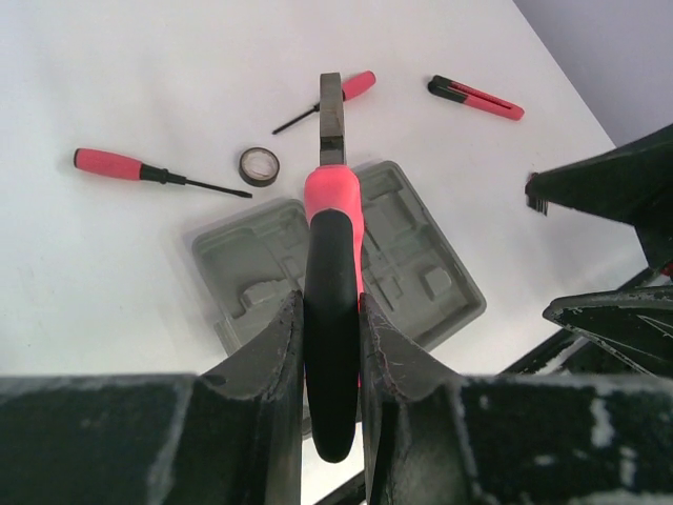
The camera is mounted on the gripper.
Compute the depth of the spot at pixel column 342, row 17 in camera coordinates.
22.4 in

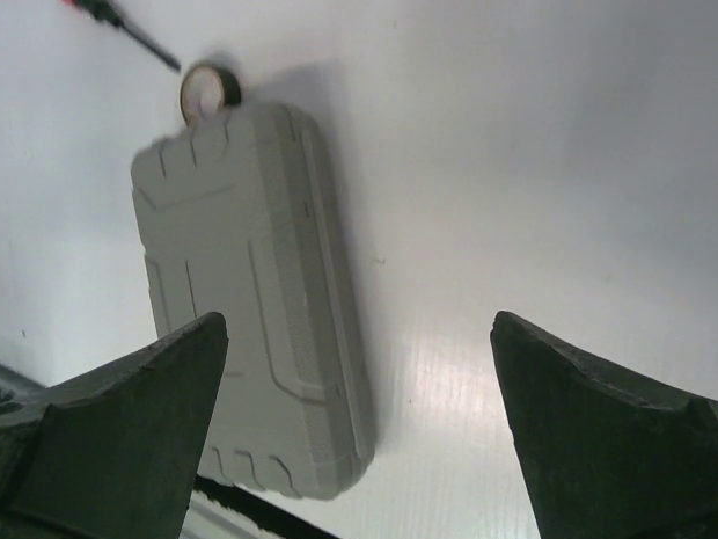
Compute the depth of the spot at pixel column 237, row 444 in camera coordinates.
9.5 in

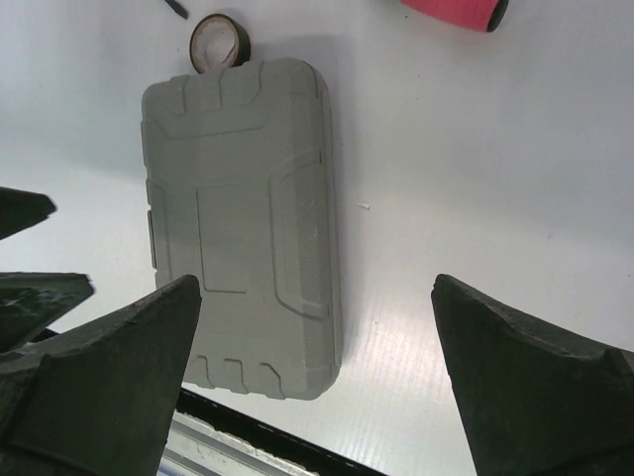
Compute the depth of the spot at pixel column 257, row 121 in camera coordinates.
8.5 in

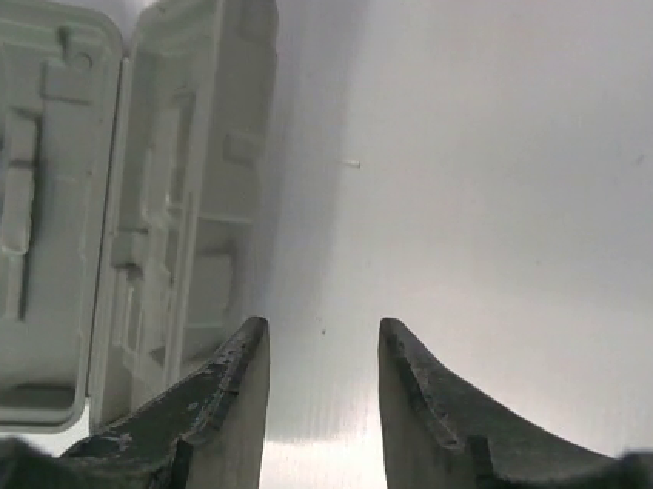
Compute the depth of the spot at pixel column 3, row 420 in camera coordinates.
11.4 in

